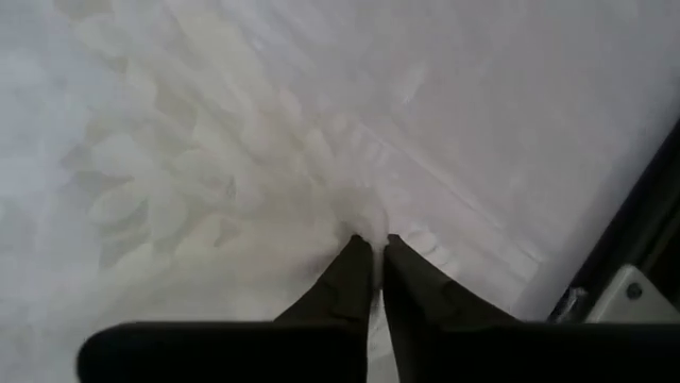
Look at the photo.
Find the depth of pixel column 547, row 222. 18.2 cm.
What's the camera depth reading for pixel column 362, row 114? 14.1 cm.
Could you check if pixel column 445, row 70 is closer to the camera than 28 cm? Yep.
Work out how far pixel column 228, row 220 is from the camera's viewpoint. 12.9 cm.
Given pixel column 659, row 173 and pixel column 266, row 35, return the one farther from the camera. Pixel column 659, row 173.
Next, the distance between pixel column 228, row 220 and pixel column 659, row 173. 22.9 cm.
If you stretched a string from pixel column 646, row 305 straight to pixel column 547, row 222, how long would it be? 6.7 cm.
